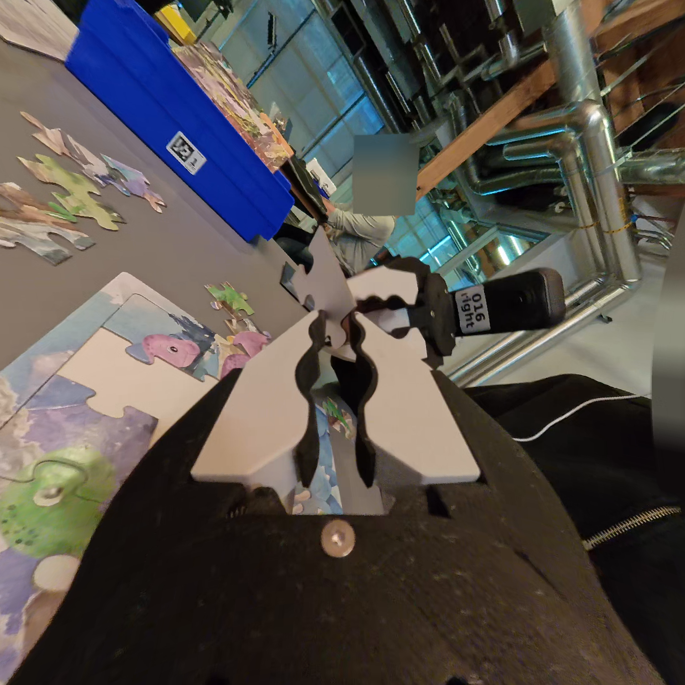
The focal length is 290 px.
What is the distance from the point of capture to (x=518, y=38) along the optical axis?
88.38 inches

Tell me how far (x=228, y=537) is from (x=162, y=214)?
0.340 m

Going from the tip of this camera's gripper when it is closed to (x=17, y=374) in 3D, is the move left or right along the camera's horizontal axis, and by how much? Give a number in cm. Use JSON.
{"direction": "left", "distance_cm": 13.1}

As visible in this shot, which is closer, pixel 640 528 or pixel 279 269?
pixel 640 528

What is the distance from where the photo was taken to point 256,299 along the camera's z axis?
35.3 centimetres

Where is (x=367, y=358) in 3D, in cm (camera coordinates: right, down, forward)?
(0.9, 0.6, 10.2)

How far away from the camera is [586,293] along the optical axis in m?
2.841

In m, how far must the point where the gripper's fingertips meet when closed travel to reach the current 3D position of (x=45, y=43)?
0.482

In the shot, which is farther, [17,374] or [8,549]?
[17,374]

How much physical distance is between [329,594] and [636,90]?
386.8 cm

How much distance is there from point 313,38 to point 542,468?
7.101 m

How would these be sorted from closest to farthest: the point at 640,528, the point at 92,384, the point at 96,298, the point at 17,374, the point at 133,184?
the point at 17,374
the point at 92,384
the point at 96,298
the point at 640,528
the point at 133,184

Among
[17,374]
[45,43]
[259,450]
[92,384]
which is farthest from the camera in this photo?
[45,43]

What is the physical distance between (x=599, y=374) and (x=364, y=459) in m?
3.057

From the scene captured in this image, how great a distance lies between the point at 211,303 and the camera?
267 mm

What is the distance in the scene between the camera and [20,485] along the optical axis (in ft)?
0.322

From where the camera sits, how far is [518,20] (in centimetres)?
216.1

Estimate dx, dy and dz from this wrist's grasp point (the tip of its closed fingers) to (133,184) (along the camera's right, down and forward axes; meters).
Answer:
(-0.209, -0.144, 0.135)

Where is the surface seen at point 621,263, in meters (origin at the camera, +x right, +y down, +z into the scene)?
(2.400, -0.680, 2.474)

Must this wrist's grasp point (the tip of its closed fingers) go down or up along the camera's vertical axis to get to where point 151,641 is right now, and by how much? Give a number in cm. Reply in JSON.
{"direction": "down", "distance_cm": 5.5}

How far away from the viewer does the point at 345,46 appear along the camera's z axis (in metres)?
4.595

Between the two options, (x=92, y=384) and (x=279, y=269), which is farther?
(x=279, y=269)

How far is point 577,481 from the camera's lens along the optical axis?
0.258 m

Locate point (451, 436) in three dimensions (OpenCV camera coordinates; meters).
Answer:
(0.028, 0.024, 0.073)

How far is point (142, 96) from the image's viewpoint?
0.347m

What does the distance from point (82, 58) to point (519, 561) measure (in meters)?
0.556

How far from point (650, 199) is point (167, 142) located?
3792mm
